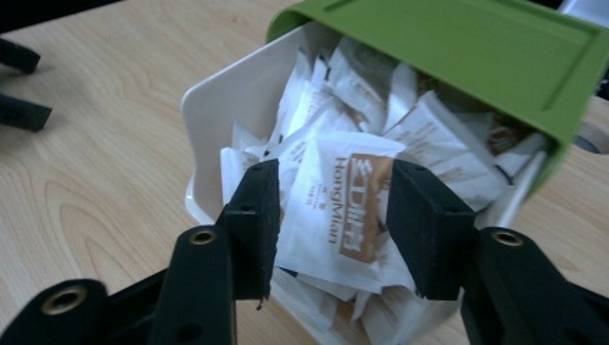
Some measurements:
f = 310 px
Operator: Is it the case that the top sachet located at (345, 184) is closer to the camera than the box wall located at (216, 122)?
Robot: Yes
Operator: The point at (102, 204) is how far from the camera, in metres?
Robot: Roughly 0.227 metres from the viewpoint.
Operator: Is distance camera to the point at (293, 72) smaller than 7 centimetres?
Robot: No
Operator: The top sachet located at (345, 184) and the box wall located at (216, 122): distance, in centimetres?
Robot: They're about 7.6 centimetres apart.
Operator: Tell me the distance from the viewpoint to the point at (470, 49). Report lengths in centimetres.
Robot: The depth is 15.3 centimetres.
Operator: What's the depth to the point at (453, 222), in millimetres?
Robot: Maybe 71 millimetres.
